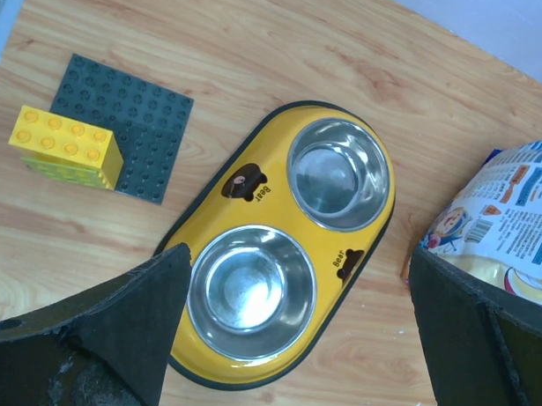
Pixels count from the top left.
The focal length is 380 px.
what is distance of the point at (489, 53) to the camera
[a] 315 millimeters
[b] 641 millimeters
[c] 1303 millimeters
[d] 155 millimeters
[b] 641 millimeters
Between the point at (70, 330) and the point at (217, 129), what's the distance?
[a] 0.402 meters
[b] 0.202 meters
[a] 0.402 meters
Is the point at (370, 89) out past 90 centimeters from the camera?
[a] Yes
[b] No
[b] No
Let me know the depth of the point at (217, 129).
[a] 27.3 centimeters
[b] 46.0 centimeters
[b] 46.0 centimeters
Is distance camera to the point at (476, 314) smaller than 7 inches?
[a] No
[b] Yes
[b] Yes
